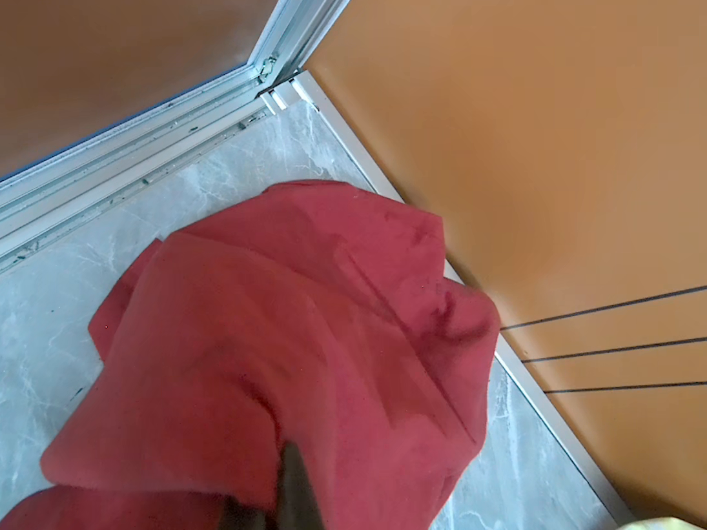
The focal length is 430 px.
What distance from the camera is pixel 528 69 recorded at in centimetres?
33.0

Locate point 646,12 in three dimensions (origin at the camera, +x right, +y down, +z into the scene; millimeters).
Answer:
(169, -141, 280)

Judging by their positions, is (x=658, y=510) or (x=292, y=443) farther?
(x=658, y=510)

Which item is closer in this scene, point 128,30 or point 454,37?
point 128,30

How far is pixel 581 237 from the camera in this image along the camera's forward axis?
1.254 ft

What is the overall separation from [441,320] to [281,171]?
172 millimetres

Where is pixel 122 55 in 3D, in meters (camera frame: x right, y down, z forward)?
(-0.154, -0.131, 0.257)

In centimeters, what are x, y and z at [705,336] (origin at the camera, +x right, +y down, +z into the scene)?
(24.8, 4.5, 37.6)

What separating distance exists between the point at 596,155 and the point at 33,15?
365mm

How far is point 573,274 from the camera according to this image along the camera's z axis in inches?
15.97

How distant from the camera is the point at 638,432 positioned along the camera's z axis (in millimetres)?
460

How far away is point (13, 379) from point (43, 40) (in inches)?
6.92

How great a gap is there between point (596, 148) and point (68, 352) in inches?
14.74

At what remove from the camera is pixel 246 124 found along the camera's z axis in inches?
14.43

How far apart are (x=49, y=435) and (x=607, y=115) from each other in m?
0.397

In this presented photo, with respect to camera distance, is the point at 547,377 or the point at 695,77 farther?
the point at 547,377

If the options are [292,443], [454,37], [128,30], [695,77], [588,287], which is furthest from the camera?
[588,287]

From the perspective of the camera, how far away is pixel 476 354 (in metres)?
0.371

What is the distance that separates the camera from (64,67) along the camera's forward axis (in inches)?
8.84

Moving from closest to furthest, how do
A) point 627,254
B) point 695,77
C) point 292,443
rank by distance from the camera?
point 292,443, point 695,77, point 627,254

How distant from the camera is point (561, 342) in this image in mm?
451

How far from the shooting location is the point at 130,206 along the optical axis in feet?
0.910

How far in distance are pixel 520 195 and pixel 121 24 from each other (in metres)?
0.327
